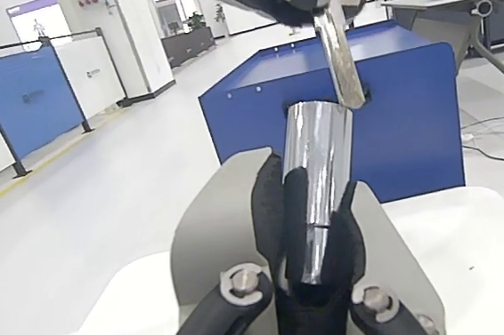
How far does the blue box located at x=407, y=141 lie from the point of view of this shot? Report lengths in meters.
0.694 metres
